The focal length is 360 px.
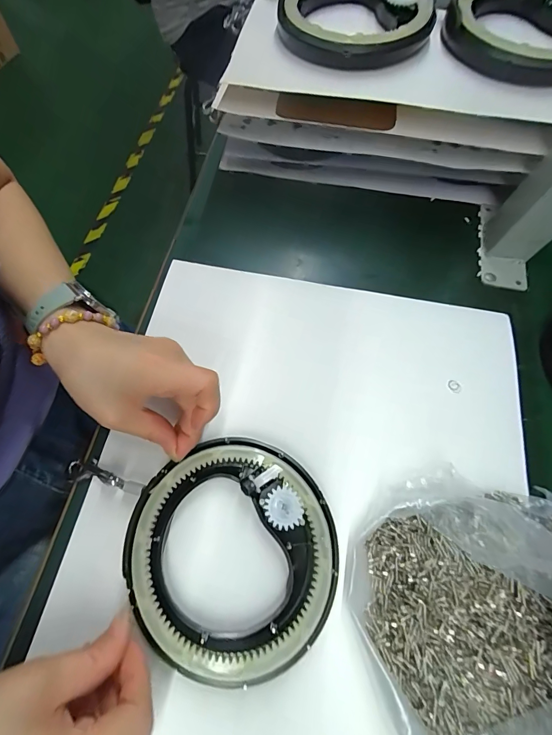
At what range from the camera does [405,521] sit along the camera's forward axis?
25.6cm

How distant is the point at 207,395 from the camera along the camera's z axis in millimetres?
215

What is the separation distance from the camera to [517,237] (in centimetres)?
32.5

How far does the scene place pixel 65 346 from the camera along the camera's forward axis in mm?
230

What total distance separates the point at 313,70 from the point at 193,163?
116.7 centimetres

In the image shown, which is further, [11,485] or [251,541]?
[11,485]

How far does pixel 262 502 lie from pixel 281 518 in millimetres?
15

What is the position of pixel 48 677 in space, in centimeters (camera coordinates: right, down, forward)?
(-11.3, 15.0, 18.6)

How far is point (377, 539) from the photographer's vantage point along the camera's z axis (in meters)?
0.25

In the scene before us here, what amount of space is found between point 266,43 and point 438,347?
0.33 meters

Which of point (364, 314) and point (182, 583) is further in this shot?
point (364, 314)

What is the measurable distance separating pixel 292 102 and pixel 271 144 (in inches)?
1.88

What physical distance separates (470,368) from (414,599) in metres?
0.17

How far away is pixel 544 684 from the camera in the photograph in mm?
238

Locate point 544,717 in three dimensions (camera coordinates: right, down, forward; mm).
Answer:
(141, 185, 231)

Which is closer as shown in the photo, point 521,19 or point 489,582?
point 489,582

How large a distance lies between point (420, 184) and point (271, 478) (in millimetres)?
317

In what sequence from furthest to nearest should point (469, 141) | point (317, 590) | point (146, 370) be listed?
point (469, 141) → point (317, 590) → point (146, 370)

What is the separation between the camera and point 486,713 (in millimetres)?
226

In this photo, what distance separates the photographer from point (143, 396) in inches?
8.66

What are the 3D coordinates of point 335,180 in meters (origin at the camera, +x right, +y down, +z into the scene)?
(0.062, -0.200, 0.370)

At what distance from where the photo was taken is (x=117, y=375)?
21.9 centimetres

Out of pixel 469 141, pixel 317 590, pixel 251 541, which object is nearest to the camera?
pixel 317 590
